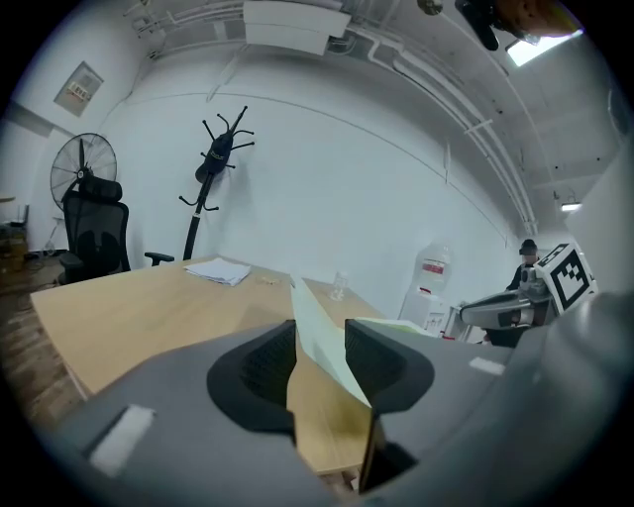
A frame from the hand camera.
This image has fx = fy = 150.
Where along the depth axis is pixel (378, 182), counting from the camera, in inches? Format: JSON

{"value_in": 44.3}

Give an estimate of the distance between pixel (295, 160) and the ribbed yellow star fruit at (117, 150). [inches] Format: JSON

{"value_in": null}

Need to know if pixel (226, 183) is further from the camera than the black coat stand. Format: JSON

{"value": true}

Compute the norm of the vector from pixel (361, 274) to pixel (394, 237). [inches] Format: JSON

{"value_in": 17.0}

